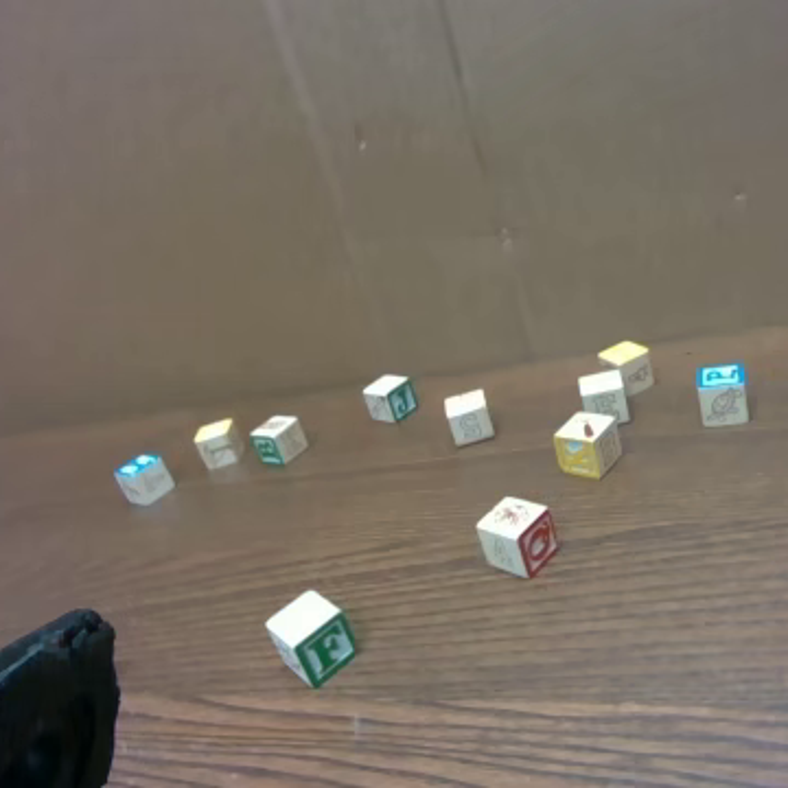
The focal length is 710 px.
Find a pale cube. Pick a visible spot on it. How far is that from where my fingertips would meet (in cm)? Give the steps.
Where the fingertips would meet: at (487, 652), depth ≈ 9.5 cm
Pale cube: at (311, 633), depth ≈ 34.8 cm
Forward = object depth - fingertip depth = 34.8 - 9.5 = 25.3 cm
Right of the fingertips ≈ -8.6 cm
Down from the fingertips ≈ 8.4 cm
Distance = √(forward² + right² + down²) = √(25.3² + (-8.6)² + 8.4²) = 28.0 cm
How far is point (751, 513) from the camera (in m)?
0.387
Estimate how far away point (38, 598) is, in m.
0.502
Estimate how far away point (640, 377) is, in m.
0.535
